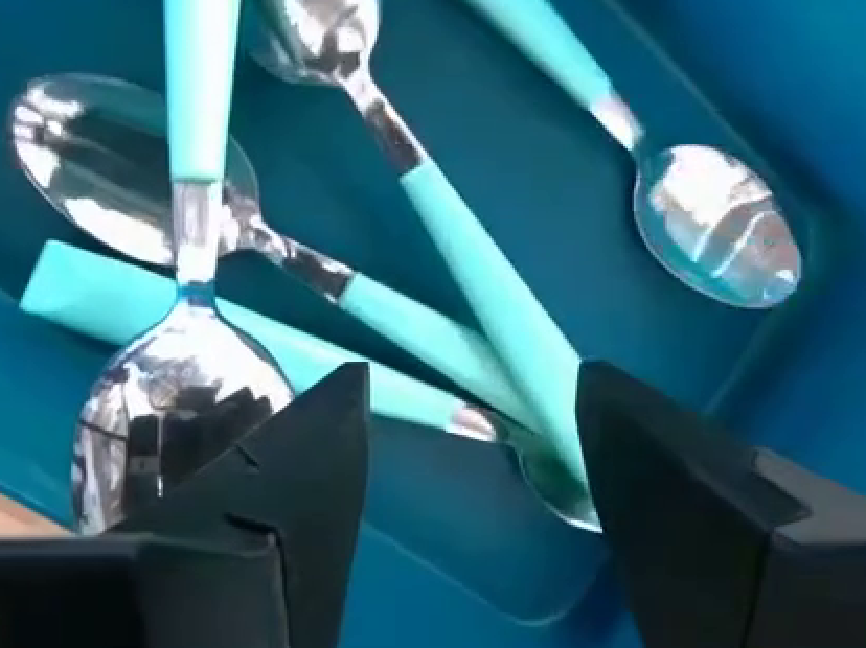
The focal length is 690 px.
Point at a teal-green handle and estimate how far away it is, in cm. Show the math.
Position in the image: (534, 348)
Endpoints: (486, 333), (539, 303)
Apparent span = √((539 - 486)² + (333 - 303)²) = 61 px
Real span ≈ 1.6 cm
Depth = focal length × real span / apparent span = 690 × 1.6 / 61 = 18.1 cm
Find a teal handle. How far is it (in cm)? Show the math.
Position in the image: (203, 132)
Endpoints: (166, 47), (235, 47)
Apparent span = 235 - 166 = 69 px
Real span ≈ 1.3 cm
Depth = focal length × real span / apparent span = 690 × 1.3 / 69 = 13.0 cm
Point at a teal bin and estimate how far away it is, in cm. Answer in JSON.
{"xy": [737, 21], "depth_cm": 18.3}
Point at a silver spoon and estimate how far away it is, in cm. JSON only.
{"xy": [189, 387], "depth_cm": 11.9}
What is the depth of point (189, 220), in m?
0.13
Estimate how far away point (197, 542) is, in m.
0.06
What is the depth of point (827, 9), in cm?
16.3
